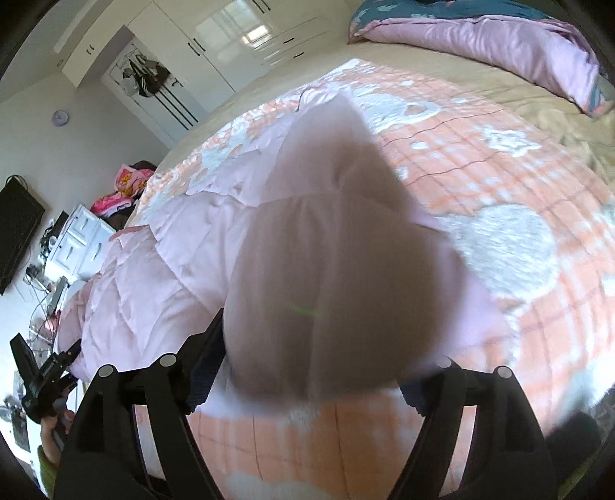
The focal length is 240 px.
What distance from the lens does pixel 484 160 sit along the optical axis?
17.3cm

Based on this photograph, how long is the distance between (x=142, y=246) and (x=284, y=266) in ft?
0.710

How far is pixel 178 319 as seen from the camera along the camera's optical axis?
0.443ft

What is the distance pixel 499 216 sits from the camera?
0.461 ft

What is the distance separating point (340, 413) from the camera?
0.447 ft

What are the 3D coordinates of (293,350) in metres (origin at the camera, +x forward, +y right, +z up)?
(0.095, -0.005, -0.042)

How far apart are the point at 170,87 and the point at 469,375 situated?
3.625 metres

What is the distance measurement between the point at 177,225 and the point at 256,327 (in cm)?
15.1

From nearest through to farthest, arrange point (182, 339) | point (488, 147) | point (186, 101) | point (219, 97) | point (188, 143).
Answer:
point (182, 339), point (488, 147), point (188, 143), point (219, 97), point (186, 101)

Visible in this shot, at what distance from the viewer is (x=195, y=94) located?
201.6 centimetres

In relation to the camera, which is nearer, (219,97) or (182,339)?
(182,339)

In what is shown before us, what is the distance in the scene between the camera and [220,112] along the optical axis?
3.699ft

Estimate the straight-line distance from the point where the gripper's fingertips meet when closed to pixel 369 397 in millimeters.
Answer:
75

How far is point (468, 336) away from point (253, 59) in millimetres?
2829

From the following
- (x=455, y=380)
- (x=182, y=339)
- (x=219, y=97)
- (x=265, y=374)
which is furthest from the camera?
(x=219, y=97)

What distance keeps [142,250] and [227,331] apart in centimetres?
19.6

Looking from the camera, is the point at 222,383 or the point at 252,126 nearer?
the point at 222,383

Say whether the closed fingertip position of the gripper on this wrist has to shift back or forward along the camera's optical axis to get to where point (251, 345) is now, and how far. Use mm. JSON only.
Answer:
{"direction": "back", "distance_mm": 33}

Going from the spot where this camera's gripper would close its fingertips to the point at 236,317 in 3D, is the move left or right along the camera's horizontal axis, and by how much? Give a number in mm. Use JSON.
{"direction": "left", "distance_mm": 33}

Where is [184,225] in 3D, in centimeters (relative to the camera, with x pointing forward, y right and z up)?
(18.9, -10.7, 2.4)

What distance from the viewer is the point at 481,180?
0.545 feet

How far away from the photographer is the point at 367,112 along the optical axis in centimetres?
33.0

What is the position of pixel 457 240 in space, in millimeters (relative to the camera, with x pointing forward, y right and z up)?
(151, 114, 9)

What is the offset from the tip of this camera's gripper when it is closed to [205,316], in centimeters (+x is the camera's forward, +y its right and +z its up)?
(0.3, -6.3, -0.3)

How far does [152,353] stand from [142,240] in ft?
0.568

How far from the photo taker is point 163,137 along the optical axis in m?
2.780

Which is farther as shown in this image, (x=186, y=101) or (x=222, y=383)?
(x=186, y=101)
